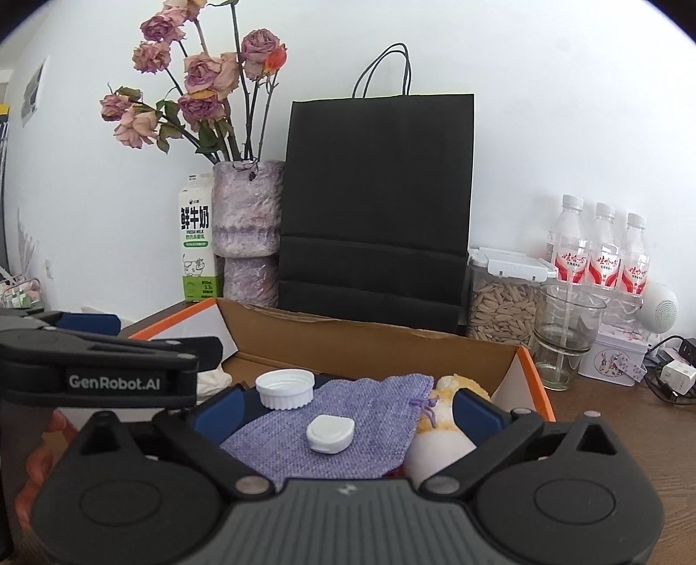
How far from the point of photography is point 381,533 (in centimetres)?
4.3

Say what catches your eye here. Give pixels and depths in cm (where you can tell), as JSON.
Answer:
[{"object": "white ribbed cap", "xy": [285, 388], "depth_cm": 20.9}, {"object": "yellow plush toy", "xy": [444, 413]}, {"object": "purple cloth pouch", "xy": [382, 423], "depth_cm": 18.2}, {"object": "glass", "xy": [566, 330]}, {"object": "small white case", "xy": [329, 433], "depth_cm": 17.7}]

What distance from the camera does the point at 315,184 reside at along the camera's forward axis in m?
0.407

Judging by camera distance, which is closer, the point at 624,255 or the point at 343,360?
the point at 343,360

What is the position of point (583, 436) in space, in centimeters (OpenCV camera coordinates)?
(6.4, 3.3, 6.7)

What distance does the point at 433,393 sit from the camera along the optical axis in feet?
0.711

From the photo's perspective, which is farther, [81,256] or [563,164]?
[81,256]

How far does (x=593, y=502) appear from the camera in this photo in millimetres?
40

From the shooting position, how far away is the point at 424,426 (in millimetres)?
189

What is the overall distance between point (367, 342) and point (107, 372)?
239mm

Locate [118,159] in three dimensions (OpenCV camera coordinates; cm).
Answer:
(-63.9, -42.9, 64.9)

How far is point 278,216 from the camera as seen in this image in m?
0.468

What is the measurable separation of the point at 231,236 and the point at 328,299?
17.5 cm

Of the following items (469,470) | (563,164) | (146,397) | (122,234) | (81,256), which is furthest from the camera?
(81,256)

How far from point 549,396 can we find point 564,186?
1.040 feet

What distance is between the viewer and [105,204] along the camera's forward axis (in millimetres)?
716

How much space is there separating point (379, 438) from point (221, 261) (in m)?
0.473

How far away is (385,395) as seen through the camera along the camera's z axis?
206mm
